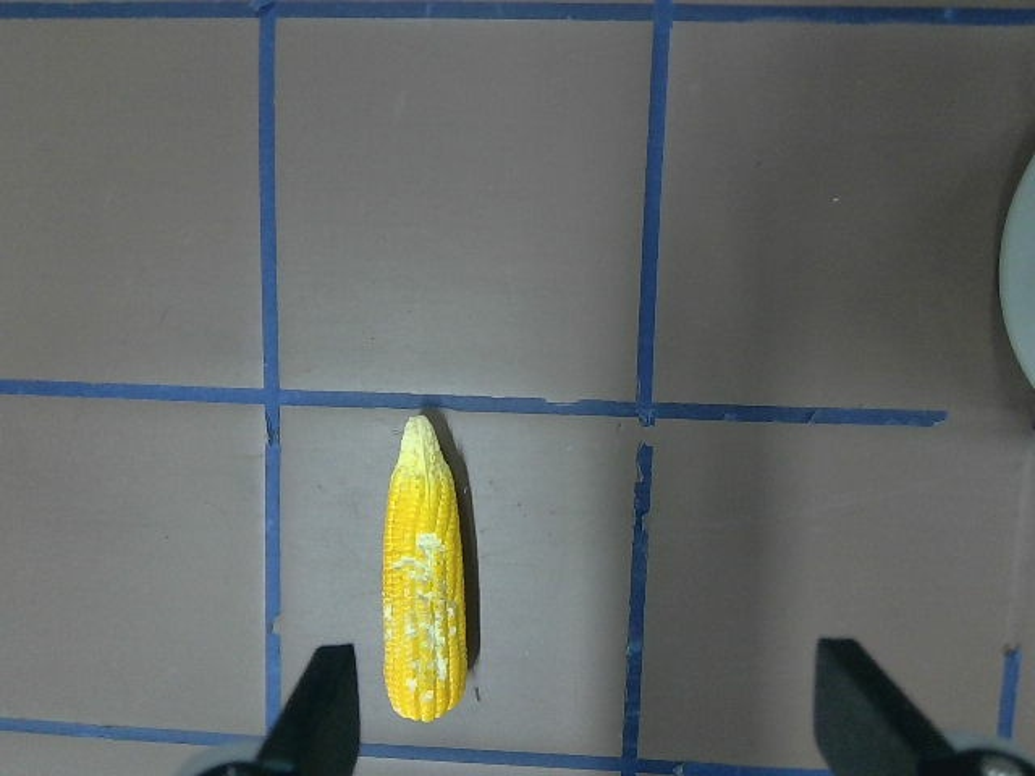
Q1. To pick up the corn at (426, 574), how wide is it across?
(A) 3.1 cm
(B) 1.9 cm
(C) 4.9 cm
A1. (C) 4.9 cm

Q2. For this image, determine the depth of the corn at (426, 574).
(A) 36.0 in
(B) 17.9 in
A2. (B) 17.9 in

